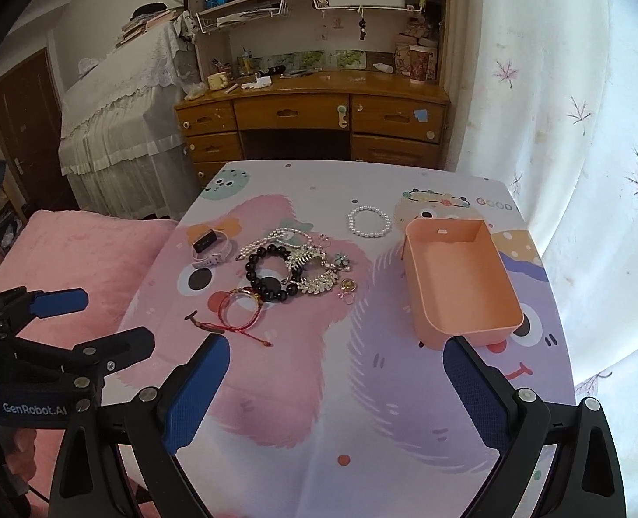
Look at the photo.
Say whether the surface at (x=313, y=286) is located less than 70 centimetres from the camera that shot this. Yes
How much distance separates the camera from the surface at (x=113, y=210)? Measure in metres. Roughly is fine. The surface at (x=113, y=210) is at a depth of 1.46 metres.
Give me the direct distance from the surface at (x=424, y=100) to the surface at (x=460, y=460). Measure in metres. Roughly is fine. The distance from the surface at (x=424, y=100) to the surface at (x=460, y=460) is 0.98 metres.
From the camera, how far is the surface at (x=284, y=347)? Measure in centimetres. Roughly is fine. The distance between the lens and the surface at (x=284, y=347) is 31 centimetres.
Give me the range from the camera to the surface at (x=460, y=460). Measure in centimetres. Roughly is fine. The surface at (x=460, y=460) lies at roughly 19 centimetres from the camera.
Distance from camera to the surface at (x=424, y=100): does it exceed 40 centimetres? Yes
